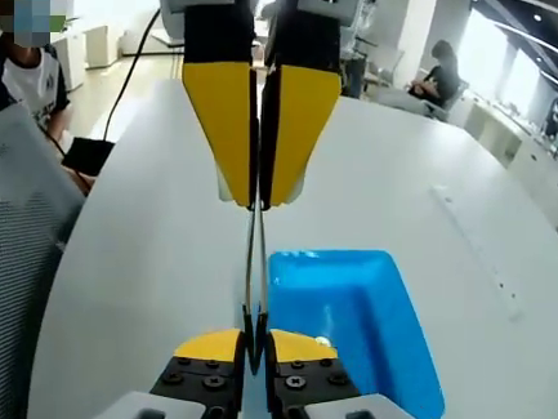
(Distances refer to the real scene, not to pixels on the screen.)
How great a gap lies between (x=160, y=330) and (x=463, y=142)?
1020 mm

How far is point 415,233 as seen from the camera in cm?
36.1

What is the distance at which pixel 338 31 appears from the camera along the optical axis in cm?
7.8

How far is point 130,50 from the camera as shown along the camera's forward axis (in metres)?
3.32

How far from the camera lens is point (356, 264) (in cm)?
24.5

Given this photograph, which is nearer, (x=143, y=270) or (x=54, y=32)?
(x=143, y=270)

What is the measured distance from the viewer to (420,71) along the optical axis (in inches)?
118.25

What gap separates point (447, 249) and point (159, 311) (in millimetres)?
385

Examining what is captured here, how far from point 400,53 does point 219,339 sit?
3878mm

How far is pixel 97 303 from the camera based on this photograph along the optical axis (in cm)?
20.0

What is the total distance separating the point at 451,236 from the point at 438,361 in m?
0.22

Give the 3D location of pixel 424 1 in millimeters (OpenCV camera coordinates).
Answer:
(2085, -2830, 2542)

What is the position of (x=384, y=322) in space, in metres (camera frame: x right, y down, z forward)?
(0.101, 0.106, 0.229)

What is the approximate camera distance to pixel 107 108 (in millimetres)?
2005

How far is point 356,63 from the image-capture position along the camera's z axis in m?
2.13

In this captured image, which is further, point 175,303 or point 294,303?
point 294,303
